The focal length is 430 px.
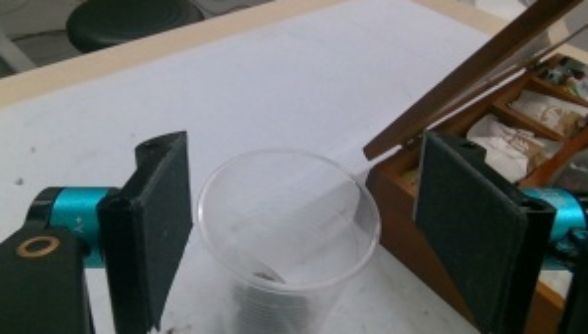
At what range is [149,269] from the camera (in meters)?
0.078

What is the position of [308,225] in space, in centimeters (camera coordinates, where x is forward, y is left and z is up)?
(20.1, -0.7, -2.7)

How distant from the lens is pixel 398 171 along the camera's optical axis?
0.263m

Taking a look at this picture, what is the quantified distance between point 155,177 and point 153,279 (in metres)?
0.019

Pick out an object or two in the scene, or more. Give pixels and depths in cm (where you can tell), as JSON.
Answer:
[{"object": "clear plastic cup", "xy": [289, 239]}, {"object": "box wall", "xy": [400, 189], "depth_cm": 24.8}]

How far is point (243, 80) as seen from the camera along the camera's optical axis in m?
0.399

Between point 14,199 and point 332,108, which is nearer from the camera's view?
point 14,199

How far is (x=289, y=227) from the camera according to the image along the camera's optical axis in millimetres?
205

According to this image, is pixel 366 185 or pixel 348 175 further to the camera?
pixel 366 185

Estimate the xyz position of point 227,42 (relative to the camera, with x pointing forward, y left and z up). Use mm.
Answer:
(448, 70, 131)

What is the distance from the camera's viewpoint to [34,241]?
67 millimetres

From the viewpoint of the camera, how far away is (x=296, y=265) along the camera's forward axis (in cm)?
20.3

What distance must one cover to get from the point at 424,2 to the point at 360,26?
6.36 inches

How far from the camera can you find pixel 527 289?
0.079 metres

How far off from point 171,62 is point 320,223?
0.913 ft

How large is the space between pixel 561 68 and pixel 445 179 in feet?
1.174

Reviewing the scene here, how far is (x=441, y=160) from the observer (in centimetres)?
10.2
